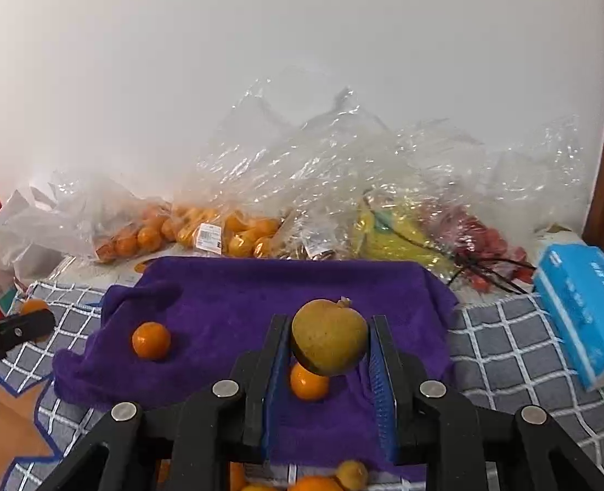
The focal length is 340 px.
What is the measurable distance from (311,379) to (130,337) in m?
0.204

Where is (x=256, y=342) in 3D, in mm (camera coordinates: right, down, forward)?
(-47, 97, 331)

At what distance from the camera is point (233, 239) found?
445mm

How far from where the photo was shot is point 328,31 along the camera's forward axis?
1.266 feet

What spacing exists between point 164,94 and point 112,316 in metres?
0.338

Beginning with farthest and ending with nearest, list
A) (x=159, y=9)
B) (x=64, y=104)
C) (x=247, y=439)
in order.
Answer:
(x=64, y=104) > (x=159, y=9) > (x=247, y=439)

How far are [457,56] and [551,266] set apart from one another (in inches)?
11.85

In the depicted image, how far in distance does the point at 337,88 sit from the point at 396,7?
5.69 inches

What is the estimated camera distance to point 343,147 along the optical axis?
1.376 feet

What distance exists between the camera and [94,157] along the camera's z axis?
532 mm

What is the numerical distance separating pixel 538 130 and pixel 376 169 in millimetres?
282

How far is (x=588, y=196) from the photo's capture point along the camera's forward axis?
432 mm

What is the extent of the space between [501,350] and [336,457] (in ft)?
0.612

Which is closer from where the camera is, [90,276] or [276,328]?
[276,328]

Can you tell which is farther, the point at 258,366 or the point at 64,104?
the point at 64,104

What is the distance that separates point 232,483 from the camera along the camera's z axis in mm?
188

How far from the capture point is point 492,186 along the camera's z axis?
408mm

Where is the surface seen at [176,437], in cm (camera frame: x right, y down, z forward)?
(-2.7, 4.0, 5.9)

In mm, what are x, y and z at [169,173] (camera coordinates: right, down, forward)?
(-223, -119, 527)

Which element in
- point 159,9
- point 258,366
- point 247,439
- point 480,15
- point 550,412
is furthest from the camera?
point 159,9

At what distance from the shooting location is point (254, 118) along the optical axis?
0.393 m

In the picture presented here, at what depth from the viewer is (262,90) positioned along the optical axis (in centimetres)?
44.1

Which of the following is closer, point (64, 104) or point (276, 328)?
point (276, 328)
